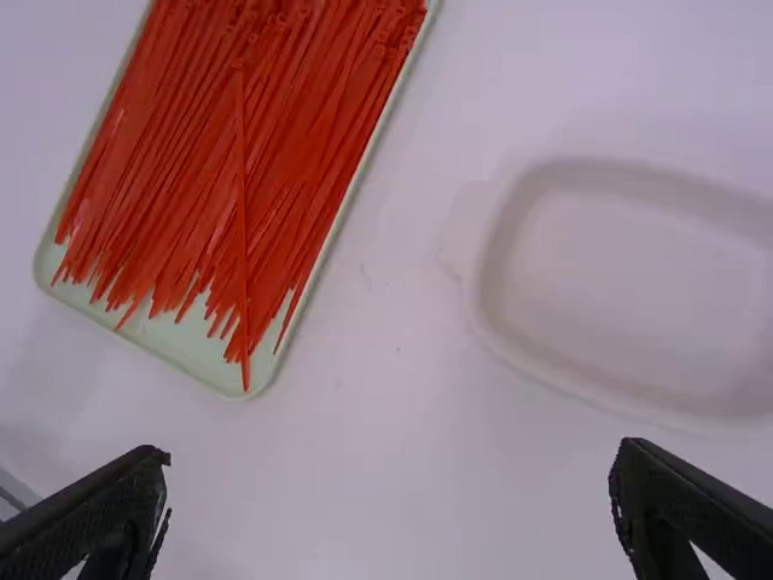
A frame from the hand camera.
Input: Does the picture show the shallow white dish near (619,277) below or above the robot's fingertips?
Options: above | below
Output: above
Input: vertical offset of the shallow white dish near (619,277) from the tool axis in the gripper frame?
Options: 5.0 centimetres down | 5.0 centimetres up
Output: 5.0 centimetres down
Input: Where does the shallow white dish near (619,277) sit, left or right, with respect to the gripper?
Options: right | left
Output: right
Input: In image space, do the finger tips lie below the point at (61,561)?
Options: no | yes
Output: no
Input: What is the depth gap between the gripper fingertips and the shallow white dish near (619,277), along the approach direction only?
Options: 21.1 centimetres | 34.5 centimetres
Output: 21.1 centimetres
